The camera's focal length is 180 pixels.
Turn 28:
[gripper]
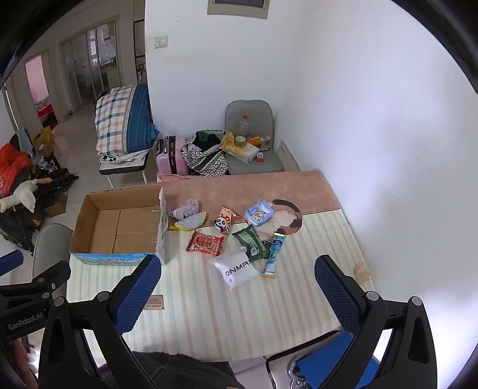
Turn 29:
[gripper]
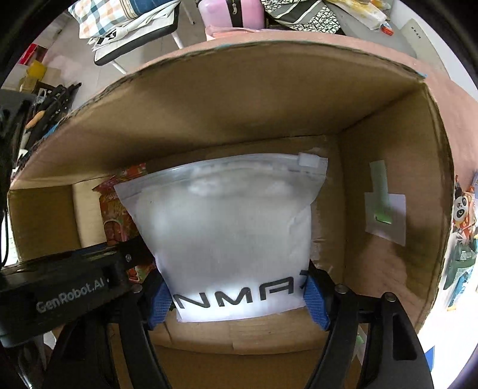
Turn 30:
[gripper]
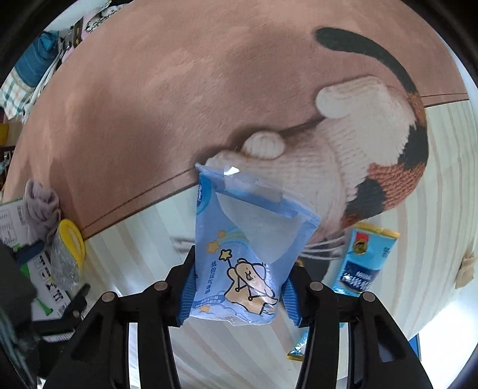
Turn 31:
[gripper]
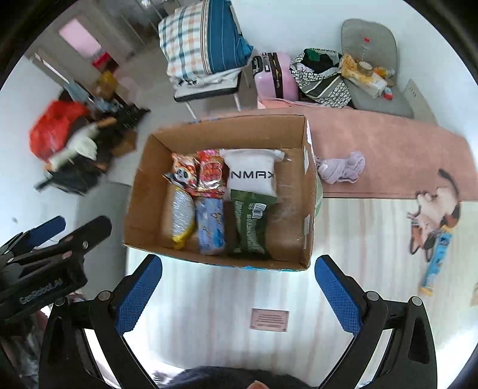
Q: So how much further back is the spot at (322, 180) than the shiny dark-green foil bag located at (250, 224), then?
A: Something like 5.6 centimetres.
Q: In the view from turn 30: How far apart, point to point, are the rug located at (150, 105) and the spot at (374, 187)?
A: Around 14.8 centimetres, point to point.
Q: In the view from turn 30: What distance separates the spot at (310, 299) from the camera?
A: Around 6.8 centimetres.
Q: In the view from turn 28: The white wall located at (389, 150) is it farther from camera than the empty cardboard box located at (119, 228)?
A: No
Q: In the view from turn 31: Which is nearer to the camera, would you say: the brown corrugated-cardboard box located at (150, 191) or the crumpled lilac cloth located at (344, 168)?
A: It looks like the crumpled lilac cloth is nearer.
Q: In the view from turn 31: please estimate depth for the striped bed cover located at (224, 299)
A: It's about 35.0 centimetres away.
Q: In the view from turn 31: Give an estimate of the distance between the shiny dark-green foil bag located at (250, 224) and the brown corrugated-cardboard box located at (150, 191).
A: Around 24.6 centimetres, point to point.
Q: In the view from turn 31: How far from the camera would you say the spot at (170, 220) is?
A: I'd estimate 42.0 centimetres.
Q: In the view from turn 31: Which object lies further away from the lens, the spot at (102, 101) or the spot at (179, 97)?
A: The spot at (102, 101), by depth.
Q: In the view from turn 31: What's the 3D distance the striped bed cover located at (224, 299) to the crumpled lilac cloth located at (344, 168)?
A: It's about 36.4 centimetres.
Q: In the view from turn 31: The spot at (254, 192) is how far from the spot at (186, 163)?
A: Just about 17.9 centimetres.
